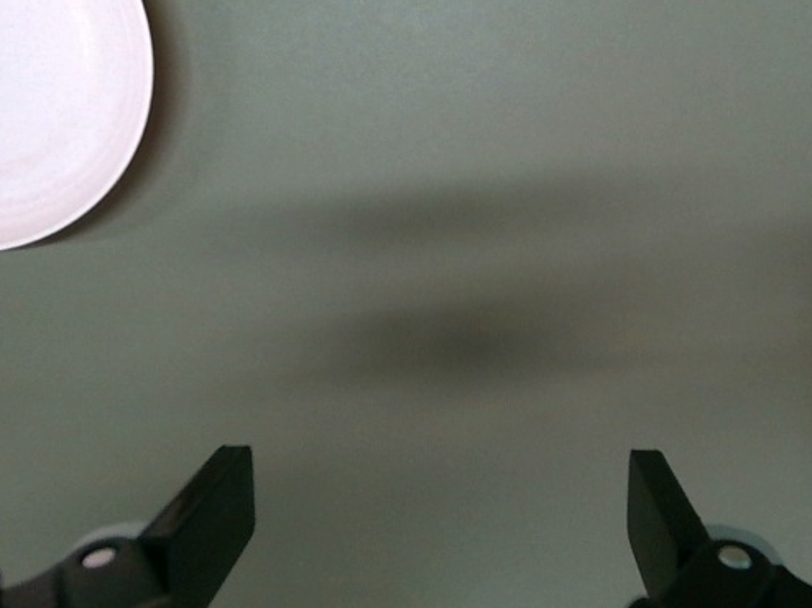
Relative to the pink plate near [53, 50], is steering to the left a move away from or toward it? Toward.
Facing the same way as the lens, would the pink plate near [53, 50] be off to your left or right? Left.
